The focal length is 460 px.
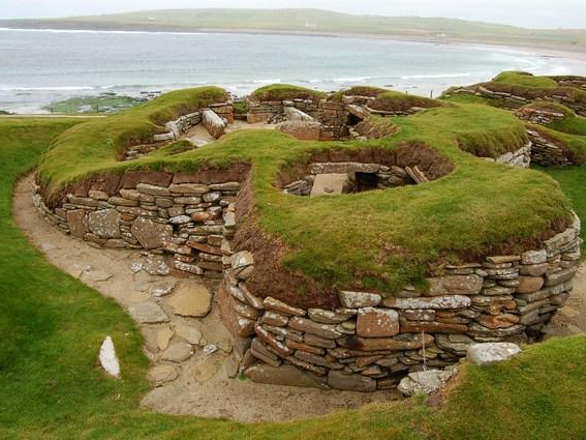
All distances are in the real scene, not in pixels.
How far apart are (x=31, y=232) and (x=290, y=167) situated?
307 inches

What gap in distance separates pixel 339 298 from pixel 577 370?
3516 mm

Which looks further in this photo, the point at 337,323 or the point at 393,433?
the point at 337,323

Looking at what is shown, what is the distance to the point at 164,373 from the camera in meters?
8.71

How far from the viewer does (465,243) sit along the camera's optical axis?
26.7ft

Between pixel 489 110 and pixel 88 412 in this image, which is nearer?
pixel 88 412

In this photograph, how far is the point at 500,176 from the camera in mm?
10759

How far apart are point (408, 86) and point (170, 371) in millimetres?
60758

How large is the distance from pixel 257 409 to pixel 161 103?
697 inches

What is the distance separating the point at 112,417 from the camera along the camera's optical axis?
7.35m

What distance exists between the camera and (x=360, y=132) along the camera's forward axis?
1875 centimetres

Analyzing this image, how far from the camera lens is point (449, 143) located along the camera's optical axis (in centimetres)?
1327

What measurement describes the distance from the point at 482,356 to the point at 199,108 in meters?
19.8

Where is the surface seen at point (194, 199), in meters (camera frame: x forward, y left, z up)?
(11.84, 2.50, 0.53)

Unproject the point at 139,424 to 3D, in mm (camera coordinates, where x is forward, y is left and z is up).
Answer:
(7110, 2352, -3128)

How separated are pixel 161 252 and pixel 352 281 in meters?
6.46

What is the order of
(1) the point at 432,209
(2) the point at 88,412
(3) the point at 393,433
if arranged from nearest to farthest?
(3) the point at 393,433
(2) the point at 88,412
(1) the point at 432,209

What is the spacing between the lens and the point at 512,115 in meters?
18.1

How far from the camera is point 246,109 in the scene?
1037 inches

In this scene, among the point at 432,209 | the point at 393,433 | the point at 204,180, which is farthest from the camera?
the point at 204,180

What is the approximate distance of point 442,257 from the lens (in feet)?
26.1

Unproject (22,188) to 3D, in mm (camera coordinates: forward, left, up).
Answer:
(16233, 9381, 1074)
